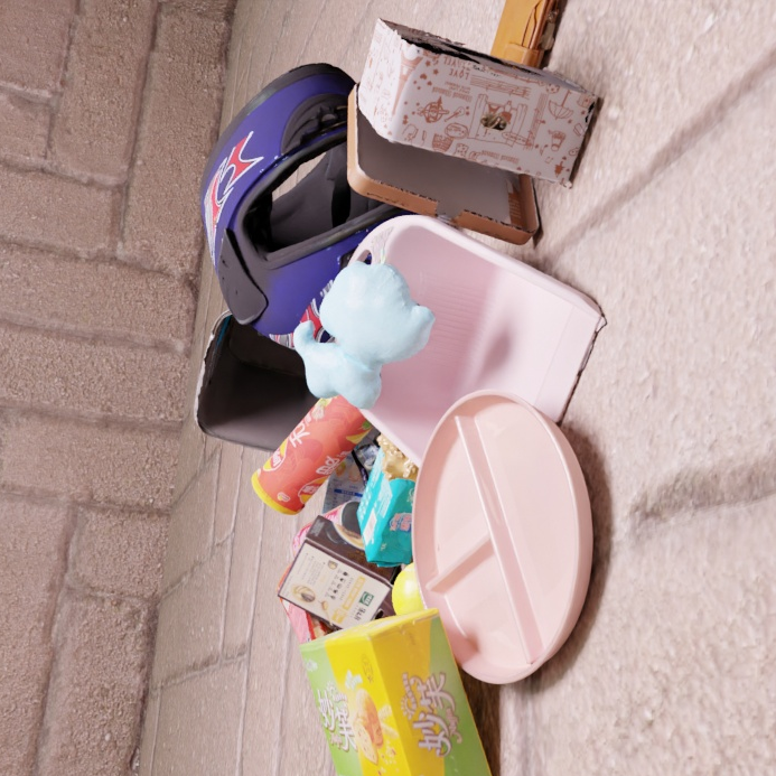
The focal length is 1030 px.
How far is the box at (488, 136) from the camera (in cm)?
89.4
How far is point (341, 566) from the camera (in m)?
1.103
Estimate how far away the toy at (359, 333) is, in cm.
92.9
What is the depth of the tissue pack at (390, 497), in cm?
107.4
